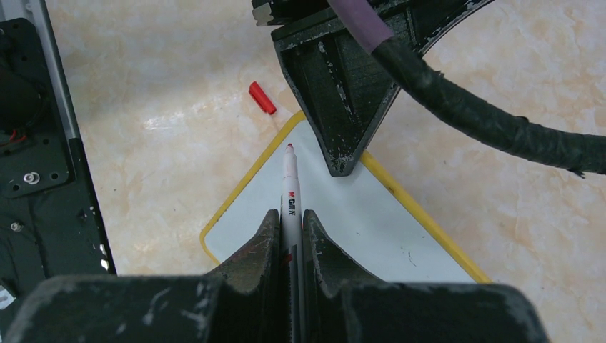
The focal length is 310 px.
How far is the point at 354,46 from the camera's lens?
0.466 feet

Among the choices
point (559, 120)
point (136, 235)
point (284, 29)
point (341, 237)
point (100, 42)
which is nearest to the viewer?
point (284, 29)

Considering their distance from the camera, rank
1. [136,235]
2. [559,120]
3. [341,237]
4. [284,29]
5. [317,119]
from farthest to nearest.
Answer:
[559,120]
[136,235]
[341,237]
[317,119]
[284,29]

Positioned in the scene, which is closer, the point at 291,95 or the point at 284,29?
the point at 284,29

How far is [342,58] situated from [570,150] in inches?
3.98

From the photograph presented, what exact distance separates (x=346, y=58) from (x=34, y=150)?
1.197ft

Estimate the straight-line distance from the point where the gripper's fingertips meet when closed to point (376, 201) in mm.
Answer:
62

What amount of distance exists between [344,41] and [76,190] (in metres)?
0.34

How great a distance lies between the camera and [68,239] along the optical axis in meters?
0.33

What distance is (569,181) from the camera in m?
0.38

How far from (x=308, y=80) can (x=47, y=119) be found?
0.34 metres

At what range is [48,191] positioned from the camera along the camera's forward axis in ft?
1.10

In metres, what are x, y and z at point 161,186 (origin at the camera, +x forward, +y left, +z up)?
(0.348, 0.160, -0.015)

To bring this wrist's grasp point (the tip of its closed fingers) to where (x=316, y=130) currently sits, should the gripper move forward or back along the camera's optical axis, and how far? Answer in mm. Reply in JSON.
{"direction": "forward", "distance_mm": 21}

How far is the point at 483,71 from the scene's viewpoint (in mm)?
390

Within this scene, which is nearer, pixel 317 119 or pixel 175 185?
pixel 317 119

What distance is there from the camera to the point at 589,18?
410 mm

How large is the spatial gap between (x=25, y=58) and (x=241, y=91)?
0.24 metres

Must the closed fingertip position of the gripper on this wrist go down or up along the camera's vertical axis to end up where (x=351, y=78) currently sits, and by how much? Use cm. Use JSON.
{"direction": "up", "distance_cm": 6.7}

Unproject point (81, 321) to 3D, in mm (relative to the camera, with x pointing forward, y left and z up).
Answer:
(30, 22, -15)

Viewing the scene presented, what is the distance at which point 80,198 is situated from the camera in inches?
13.34

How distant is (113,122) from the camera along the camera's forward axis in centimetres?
35.3

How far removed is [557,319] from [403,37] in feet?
1.36

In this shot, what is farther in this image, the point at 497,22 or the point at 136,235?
the point at 497,22

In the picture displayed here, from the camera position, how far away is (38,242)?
0.33 m

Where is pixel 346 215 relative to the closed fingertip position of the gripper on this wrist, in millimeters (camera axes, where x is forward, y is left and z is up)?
(53, -32, -7)

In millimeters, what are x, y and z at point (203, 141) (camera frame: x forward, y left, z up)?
(357, 115, 38)
